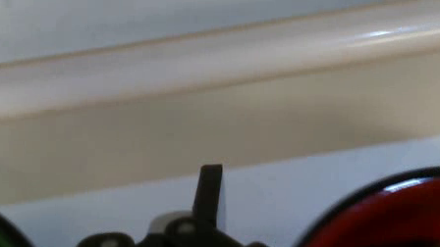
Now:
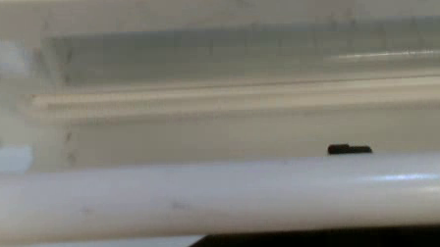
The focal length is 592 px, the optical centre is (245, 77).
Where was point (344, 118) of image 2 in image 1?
out of view
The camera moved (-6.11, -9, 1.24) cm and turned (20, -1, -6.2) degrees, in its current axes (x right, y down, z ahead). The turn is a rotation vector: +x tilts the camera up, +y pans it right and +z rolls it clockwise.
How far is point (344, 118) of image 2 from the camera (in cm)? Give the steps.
In image 1: out of view, so can't triangulate
Depth ≈ 42.5 cm
